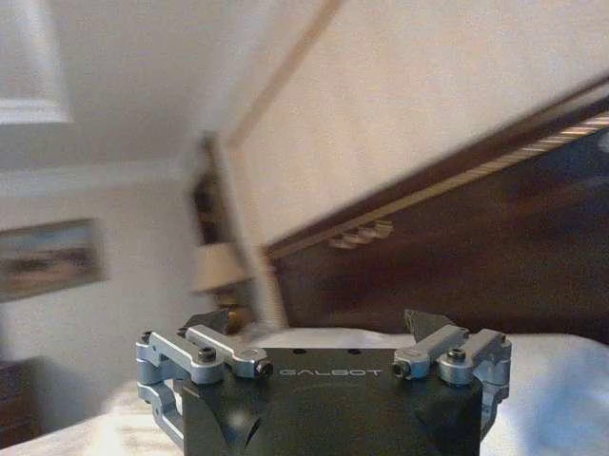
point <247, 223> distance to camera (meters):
2.62
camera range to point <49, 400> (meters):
3.02
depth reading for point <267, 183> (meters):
2.23
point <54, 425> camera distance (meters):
2.99
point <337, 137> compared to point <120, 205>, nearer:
point <337, 137>
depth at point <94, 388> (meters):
3.17
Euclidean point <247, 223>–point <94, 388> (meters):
2.06
